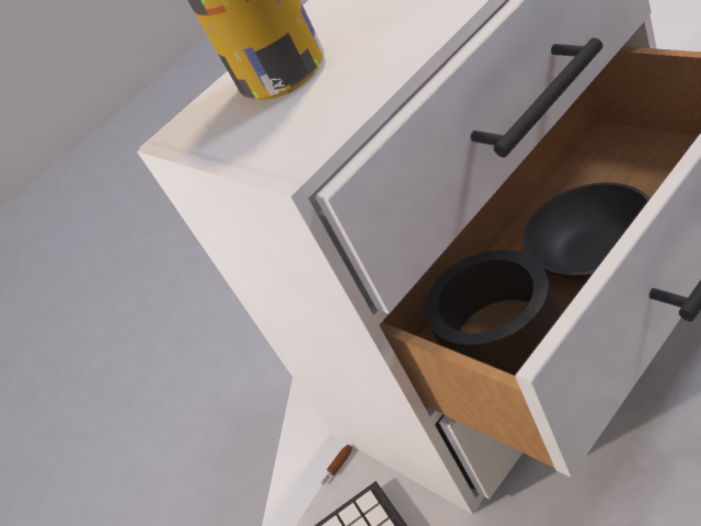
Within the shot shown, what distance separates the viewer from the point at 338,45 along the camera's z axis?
640 millimetres

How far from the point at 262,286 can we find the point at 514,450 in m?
0.261

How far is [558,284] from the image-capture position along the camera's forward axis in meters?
0.710

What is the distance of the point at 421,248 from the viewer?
0.594 metres

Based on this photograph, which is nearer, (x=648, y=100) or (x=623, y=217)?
(x=623, y=217)

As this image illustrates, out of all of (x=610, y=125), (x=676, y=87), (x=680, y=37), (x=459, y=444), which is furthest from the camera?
(x=680, y=37)

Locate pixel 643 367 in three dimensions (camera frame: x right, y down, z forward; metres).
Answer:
(0.209, 0.075, 0.616)

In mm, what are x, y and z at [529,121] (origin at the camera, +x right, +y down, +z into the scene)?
(121, -96, 586)

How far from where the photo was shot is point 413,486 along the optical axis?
0.787 metres

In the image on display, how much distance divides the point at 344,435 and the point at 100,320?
214.1cm

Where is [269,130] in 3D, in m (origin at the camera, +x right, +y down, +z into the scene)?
(-0.055, -0.090, 0.588)

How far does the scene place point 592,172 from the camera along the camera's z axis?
792 mm

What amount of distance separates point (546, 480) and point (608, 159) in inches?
11.63

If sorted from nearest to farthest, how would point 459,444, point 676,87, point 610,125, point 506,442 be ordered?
point 506,442 < point 459,444 < point 676,87 < point 610,125

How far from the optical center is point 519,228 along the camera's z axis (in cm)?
77.7

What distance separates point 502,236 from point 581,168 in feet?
0.339

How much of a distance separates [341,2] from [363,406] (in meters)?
0.331

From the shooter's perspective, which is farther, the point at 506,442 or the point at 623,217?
the point at 623,217

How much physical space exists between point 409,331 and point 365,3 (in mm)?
266

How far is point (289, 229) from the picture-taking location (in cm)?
55.6

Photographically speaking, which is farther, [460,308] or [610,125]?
[610,125]

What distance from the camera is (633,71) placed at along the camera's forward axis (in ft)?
2.519

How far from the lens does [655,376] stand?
768 millimetres
